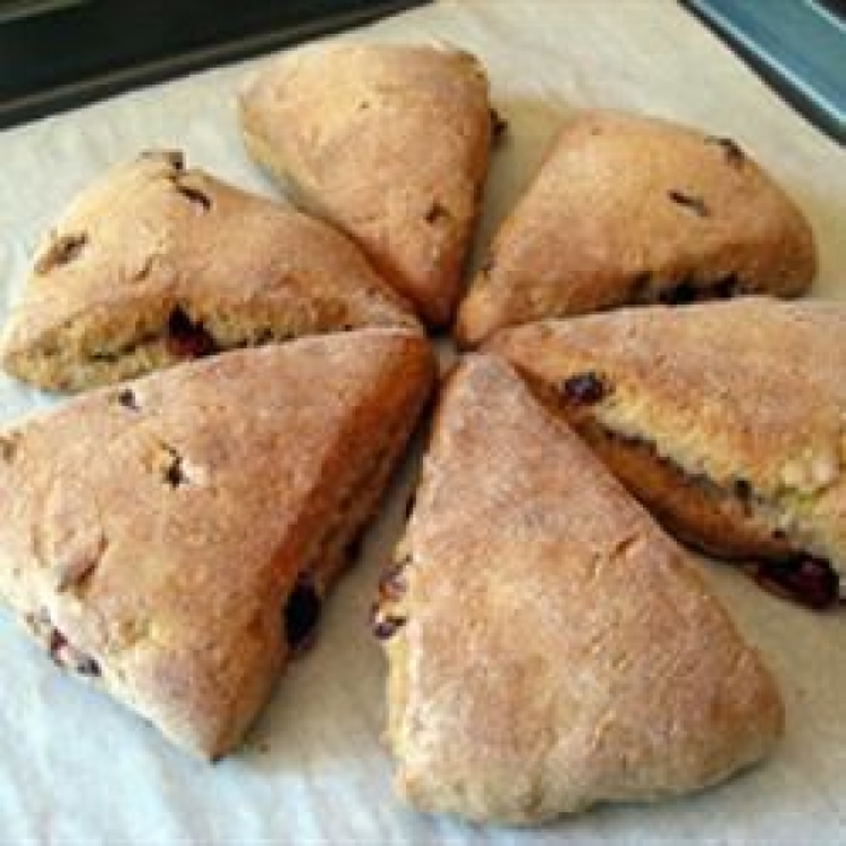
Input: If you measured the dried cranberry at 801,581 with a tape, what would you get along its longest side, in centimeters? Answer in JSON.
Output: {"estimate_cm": 1.8}
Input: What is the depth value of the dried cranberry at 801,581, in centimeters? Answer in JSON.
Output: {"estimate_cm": 56.6}
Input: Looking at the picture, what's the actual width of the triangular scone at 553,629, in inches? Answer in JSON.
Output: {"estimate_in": 3.4}
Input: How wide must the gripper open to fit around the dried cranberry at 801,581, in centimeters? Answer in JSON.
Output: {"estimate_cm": 1.0}
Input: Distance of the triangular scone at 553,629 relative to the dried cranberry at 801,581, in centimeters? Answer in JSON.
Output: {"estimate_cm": 6.7}
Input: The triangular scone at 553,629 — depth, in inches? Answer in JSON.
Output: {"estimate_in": 20.8}
